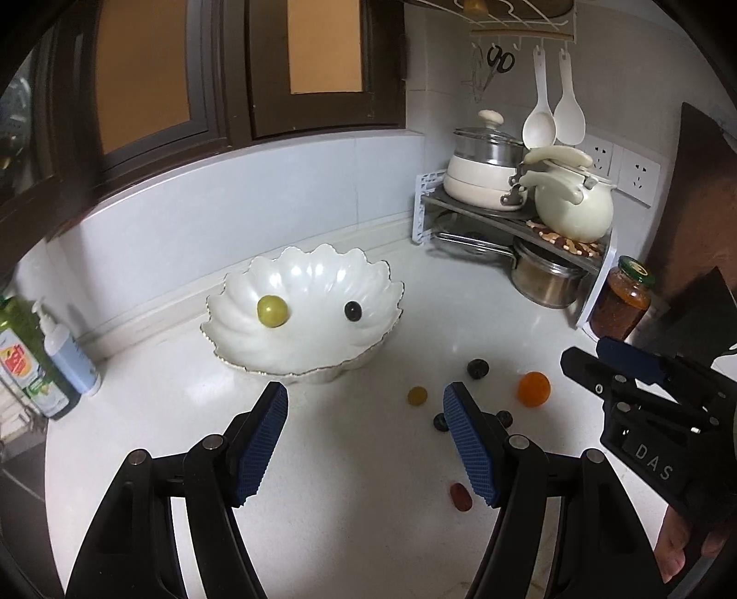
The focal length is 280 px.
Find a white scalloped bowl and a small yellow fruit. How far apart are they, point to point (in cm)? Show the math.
White scalloped bowl: at (318, 344), depth ≈ 39.2 cm
Small yellow fruit: at (272, 308), depth ≈ 39.3 cm
Difference in the image plane ≈ 8.4 cm
Depth difference = 39.3 - 39.2 = 0.1 cm
Straight-line distance = sqrt(difference in the image plane^2 + depth difference^2) = sqrt(8.4^2 + 0.1^2) = 8.4 cm
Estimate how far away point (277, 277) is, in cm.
47.2
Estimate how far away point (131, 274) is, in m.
0.35
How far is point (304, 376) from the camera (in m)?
0.29
